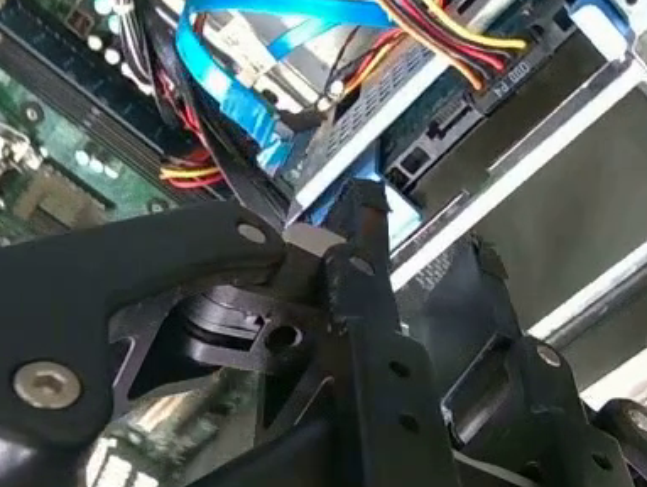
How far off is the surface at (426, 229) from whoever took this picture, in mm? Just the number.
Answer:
208
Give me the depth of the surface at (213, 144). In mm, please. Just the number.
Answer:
271
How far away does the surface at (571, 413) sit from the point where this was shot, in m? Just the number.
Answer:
0.105
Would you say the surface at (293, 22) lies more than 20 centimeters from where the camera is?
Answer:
Yes.
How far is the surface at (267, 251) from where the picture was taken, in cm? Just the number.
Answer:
10.6
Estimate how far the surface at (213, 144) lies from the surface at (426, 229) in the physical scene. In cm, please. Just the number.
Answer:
10.4
